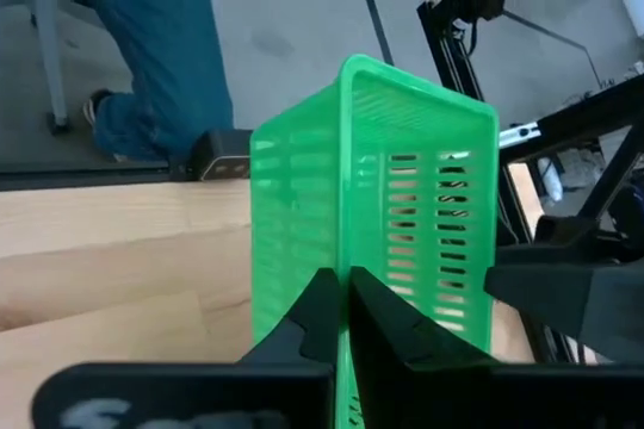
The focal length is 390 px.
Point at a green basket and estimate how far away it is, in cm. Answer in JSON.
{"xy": [375, 159], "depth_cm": 19.4}
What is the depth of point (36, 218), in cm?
26.1
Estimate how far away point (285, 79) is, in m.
1.580
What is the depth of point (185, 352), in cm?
28.7
